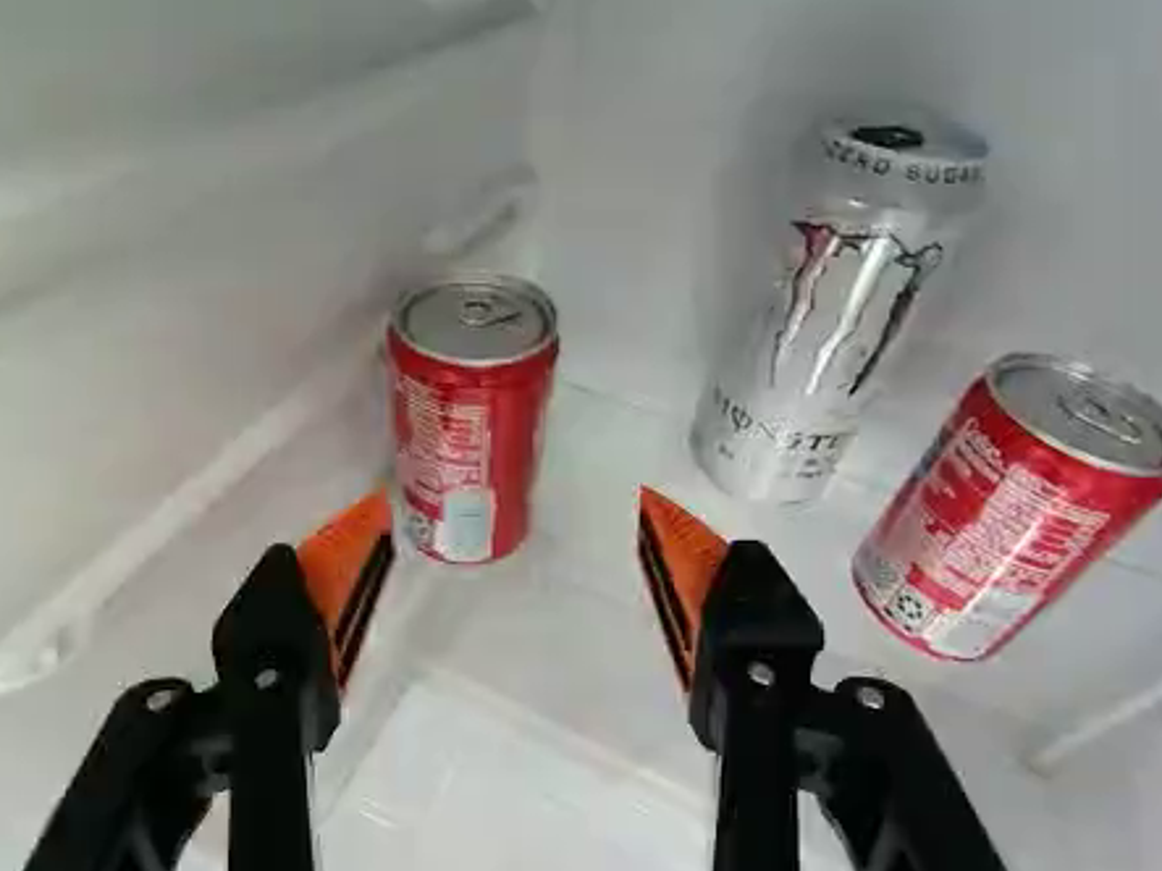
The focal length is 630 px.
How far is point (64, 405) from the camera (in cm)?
12.6
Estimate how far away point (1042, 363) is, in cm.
20.0
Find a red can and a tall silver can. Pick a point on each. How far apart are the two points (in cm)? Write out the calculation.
Red can: pixel (1053, 455), depth ≈ 17.6 cm
Tall silver can: pixel (885, 182), depth ≈ 19.2 cm
Difference in the image plane ≈ 9.1 cm
Depth difference = 19.2 - 17.6 = 1.6 cm
Straight-line distance = √(difference in the image plane² + depth difference²) = √(9.1² + 1.6²) = 9.2 cm
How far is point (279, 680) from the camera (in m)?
0.122
